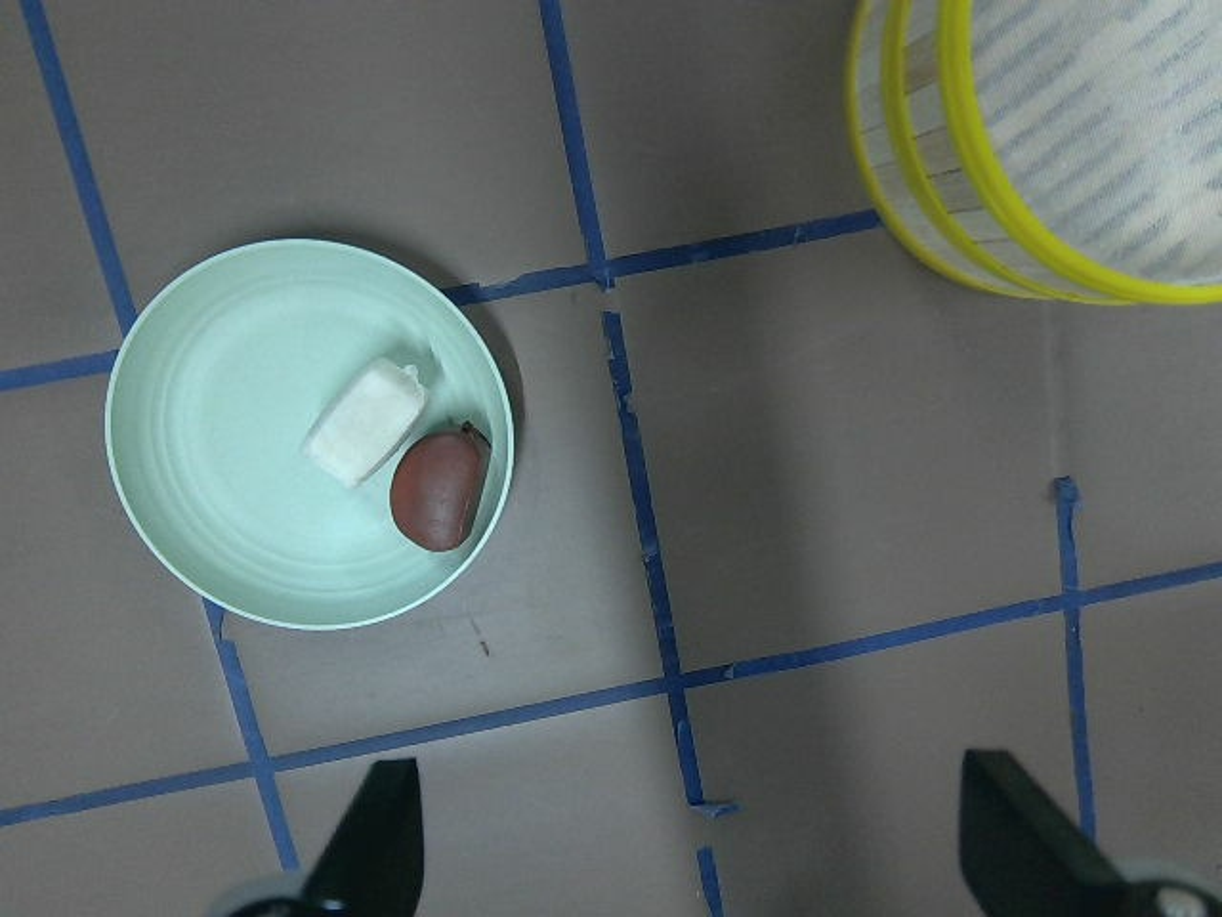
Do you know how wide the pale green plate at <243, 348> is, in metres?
0.199 metres or so.
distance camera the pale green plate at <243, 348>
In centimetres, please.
Estimated at 45.2 centimetres.
